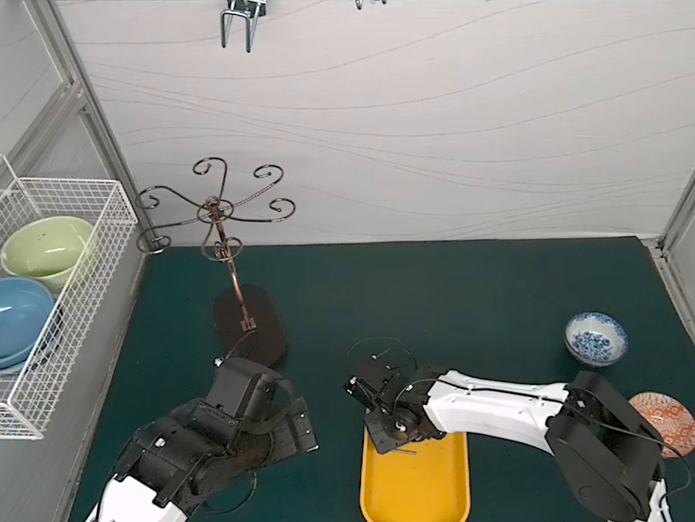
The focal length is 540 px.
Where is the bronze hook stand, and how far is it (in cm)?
(250, 326), 107.2 cm
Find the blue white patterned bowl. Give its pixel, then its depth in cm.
(597, 339), 105.8 cm
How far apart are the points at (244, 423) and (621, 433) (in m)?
0.389
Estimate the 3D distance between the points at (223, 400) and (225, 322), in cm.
55.0
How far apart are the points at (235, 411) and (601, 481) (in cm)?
36.0
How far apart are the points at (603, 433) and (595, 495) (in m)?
0.072
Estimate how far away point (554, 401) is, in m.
0.556
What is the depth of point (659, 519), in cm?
57.3
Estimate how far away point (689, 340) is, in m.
1.084
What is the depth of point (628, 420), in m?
0.542
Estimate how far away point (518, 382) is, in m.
0.630
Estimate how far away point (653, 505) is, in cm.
56.3
